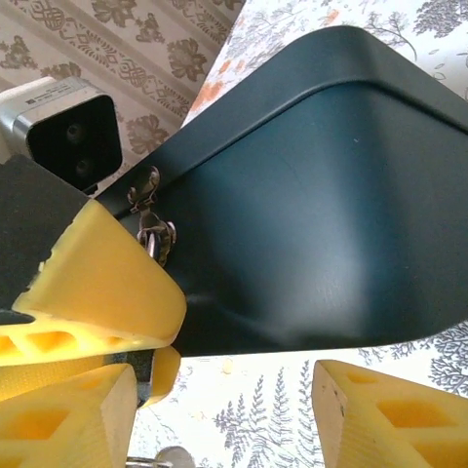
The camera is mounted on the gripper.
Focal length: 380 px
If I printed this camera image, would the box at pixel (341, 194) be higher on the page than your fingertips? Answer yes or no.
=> Yes.
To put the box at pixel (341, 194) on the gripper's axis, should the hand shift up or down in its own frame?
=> Shift up.
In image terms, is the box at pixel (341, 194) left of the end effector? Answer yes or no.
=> no
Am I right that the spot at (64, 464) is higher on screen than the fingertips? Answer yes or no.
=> No.
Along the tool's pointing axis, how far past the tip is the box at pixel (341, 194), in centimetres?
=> The box at pixel (341, 194) is 0.9 centimetres ahead.
